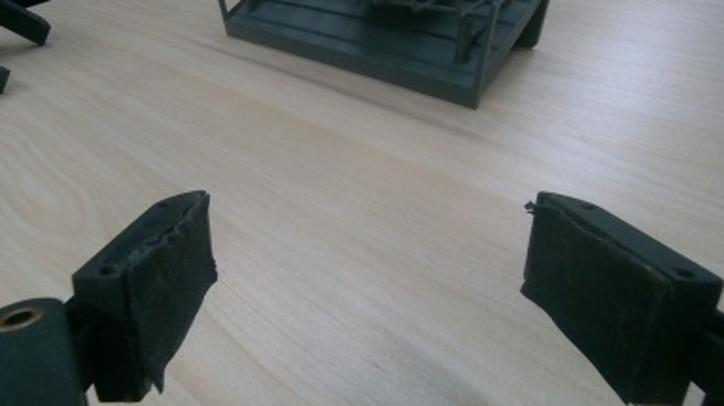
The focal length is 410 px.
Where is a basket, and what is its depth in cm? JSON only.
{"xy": [384, 36], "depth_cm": 27.3}
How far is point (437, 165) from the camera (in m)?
0.204
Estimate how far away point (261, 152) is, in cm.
22.5
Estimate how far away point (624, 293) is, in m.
0.070
